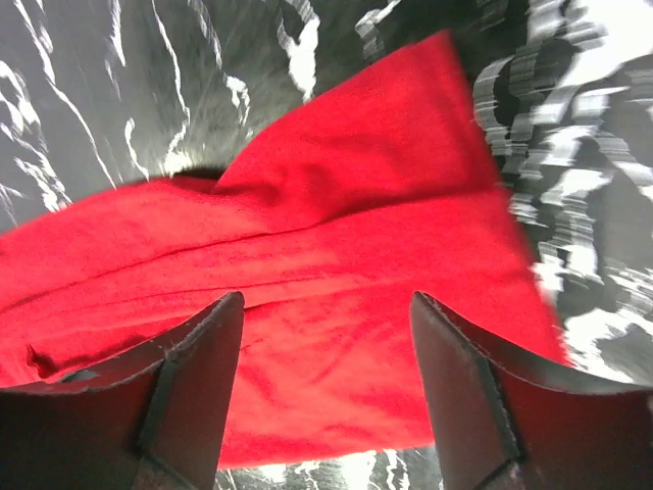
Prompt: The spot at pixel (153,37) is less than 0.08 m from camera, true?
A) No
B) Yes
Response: A)

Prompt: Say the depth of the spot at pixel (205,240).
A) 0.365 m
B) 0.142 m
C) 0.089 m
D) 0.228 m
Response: D)

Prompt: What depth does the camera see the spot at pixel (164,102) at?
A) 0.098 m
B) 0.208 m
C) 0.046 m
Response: B)

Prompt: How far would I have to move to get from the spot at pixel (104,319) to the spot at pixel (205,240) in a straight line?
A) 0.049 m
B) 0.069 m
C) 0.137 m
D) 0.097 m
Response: D)

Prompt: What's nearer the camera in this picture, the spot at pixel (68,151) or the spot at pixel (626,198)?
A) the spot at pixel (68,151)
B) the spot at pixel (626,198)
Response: B)

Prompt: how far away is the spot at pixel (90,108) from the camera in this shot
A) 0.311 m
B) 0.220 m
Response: B)

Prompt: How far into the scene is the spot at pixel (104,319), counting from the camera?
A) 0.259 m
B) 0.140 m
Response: A)

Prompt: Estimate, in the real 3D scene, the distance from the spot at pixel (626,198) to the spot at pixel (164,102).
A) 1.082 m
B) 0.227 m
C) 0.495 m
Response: B)

